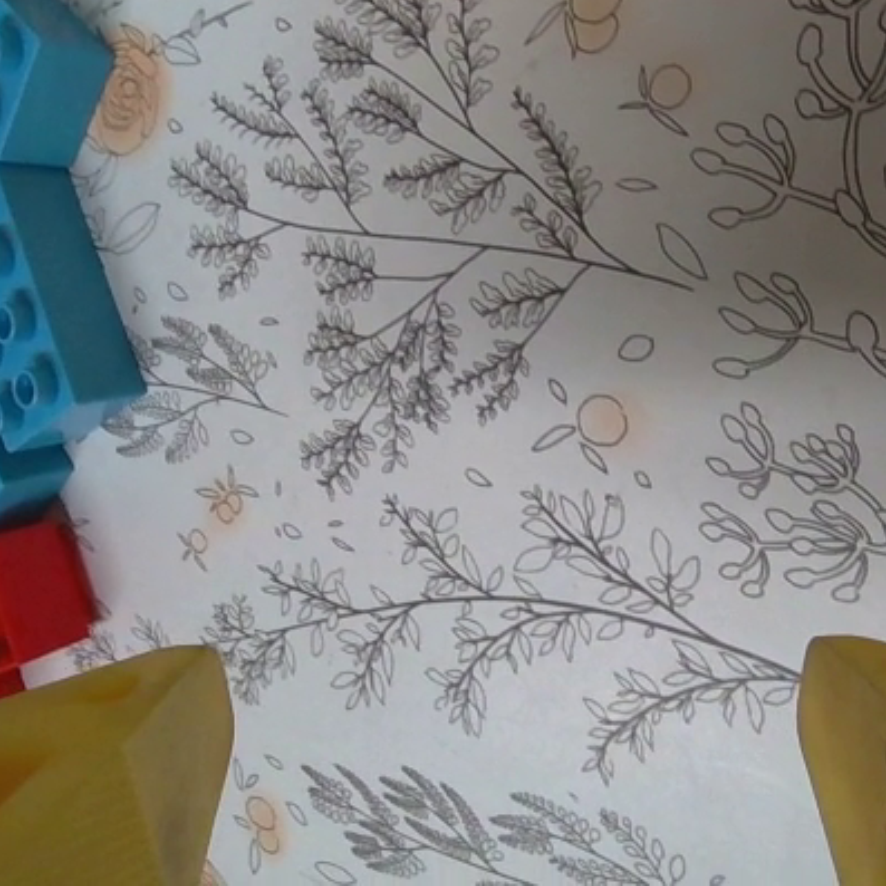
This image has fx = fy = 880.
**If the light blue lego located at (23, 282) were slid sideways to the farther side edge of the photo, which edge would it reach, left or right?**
right

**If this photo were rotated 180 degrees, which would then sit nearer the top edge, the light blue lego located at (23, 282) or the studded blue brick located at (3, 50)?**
the light blue lego

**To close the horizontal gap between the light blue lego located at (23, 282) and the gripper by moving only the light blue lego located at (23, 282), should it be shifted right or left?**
right

